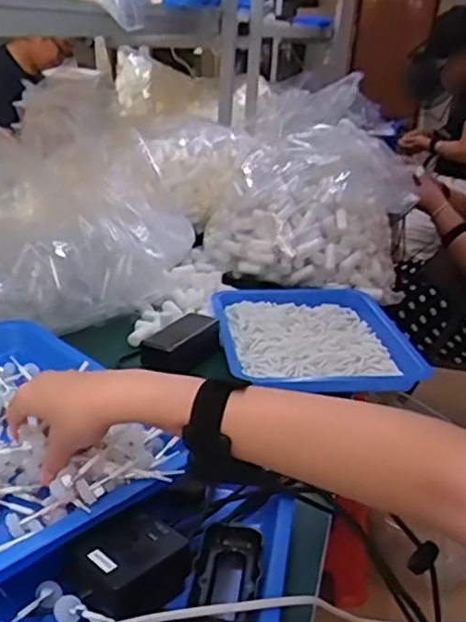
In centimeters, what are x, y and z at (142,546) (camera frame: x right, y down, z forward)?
(-7.1, 18.6, 46.8)

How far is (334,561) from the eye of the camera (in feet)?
4.07

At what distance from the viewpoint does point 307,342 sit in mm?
940

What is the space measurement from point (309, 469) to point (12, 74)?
99.39 inches

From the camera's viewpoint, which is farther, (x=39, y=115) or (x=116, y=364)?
(x=39, y=115)

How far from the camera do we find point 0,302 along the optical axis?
0.86m

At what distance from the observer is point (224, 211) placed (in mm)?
1265

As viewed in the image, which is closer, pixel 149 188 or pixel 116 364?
pixel 116 364

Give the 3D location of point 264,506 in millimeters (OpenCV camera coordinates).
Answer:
(30, 185, 570)

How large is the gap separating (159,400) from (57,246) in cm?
53.9

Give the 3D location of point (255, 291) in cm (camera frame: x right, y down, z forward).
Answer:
(3.8, -2.7, 113.9)

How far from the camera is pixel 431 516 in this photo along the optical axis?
367 mm

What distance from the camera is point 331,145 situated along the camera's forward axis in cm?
140.8

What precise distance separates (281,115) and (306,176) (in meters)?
1.11

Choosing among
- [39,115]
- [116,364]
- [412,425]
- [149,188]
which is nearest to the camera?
[412,425]

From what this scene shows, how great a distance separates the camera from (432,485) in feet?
1.18

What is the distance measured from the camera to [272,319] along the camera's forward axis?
101.0cm

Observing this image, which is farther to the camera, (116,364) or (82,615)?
(116,364)

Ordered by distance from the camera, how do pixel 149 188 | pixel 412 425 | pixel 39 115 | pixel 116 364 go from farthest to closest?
pixel 149 188 → pixel 39 115 → pixel 116 364 → pixel 412 425

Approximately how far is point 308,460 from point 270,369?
18.72 inches

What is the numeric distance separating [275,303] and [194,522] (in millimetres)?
601

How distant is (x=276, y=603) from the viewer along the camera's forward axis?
0.44 metres

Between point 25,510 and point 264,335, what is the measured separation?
53.2 centimetres
